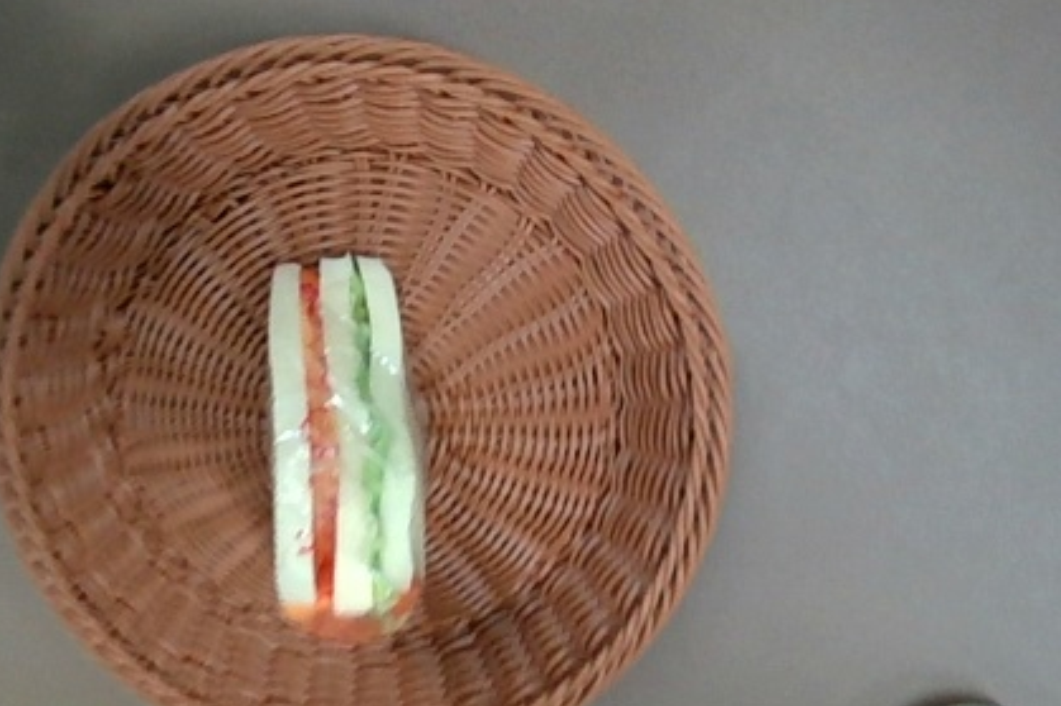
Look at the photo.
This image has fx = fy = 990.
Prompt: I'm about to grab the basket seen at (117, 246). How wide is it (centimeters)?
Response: 29.0 centimeters

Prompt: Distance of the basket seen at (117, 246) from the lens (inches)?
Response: 15.6 inches

